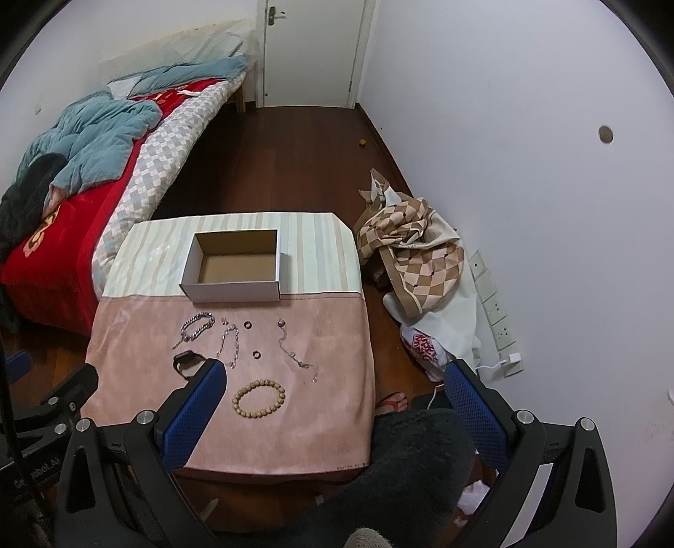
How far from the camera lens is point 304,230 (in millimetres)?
566

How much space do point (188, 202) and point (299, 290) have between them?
1.087 metres

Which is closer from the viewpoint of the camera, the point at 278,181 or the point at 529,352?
the point at 529,352

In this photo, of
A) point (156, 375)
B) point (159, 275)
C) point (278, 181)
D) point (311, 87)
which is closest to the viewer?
point (156, 375)

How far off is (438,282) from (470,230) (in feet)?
0.824

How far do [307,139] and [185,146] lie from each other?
1068mm

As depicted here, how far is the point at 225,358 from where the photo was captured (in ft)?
1.323

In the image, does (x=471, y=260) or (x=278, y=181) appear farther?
(x=278, y=181)

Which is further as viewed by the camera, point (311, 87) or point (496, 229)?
point (311, 87)

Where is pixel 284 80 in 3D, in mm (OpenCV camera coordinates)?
(-442, -1798, 1718)

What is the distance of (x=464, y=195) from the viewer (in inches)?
33.67

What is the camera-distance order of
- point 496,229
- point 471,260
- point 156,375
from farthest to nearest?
point 471,260 → point 496,229 → point 156,375

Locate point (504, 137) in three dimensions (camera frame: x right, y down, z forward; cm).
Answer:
(52.6, -46.2, 57.9)

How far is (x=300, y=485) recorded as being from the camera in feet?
2.073

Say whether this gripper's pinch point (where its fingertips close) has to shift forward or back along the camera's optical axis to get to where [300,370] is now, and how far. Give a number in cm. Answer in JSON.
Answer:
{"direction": "forward", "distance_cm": 28.3}

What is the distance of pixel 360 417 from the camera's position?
38.7 centimetres

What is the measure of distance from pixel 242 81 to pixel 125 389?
1949 mm

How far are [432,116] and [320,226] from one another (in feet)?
2.902

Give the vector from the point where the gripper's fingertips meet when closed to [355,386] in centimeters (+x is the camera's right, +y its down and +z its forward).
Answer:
(3.3, 13.1, 28.0)

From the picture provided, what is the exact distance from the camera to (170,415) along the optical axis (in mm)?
64

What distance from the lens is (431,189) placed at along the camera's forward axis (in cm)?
108.3

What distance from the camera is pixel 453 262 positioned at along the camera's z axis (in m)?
0.800

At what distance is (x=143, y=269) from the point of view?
461 millimetres

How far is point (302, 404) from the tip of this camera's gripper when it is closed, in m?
0.300

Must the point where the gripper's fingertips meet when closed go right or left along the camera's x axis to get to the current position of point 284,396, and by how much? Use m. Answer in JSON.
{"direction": "left", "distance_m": 0.082}

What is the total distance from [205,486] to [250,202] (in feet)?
4.104

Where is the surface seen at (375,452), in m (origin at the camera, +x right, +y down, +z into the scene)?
(0.065, 0.274, 0.361)
